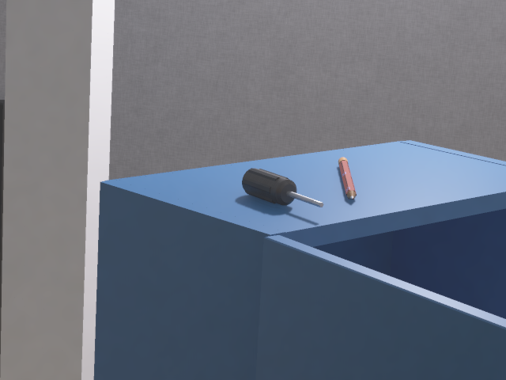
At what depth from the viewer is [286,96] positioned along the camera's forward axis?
393.6 centimetres

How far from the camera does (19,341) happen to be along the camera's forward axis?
326.4 cm

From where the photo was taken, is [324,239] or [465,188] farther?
[465,188]

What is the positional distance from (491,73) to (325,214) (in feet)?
9.51

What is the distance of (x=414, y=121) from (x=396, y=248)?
8.325ft

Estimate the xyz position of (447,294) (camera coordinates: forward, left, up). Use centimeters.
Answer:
(139.4, -19.2, -10.3)

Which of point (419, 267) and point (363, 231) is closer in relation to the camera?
point (363, 231)

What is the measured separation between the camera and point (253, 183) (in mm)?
1126

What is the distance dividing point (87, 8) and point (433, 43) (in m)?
1.29

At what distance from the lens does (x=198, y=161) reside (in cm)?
398.2

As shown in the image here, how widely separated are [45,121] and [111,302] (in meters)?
1.96

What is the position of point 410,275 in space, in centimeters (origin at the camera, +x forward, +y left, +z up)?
(142.6, -15.9, -8.6)

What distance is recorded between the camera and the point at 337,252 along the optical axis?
4.537 ft

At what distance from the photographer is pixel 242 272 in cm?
104.8

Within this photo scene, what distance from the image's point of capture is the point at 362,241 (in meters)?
1.41

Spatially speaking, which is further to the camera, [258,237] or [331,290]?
[258,237]

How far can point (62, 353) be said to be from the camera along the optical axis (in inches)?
122.90

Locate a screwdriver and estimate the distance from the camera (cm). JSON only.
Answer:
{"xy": [273, 188], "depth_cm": 110.8}
